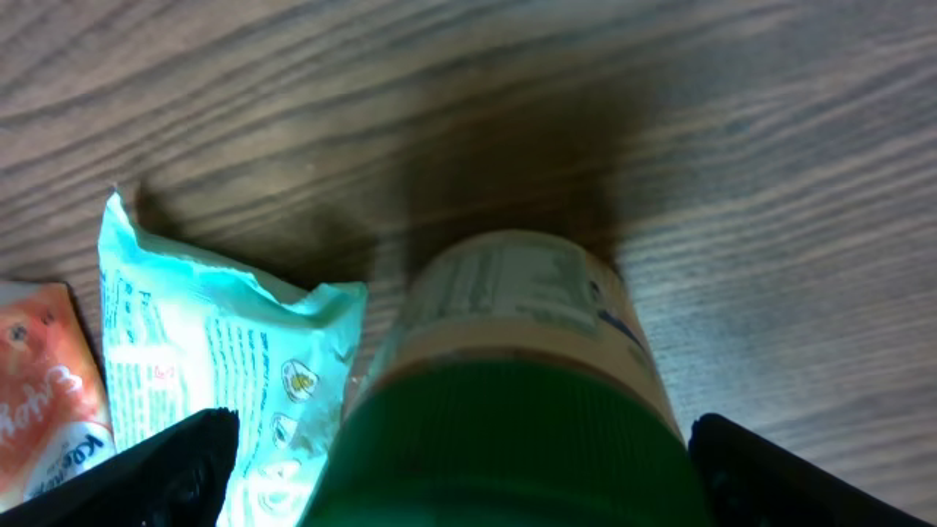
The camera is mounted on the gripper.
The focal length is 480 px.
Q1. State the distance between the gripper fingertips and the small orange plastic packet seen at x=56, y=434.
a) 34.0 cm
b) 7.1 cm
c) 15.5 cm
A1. c

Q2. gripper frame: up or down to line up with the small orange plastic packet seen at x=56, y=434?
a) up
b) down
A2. b

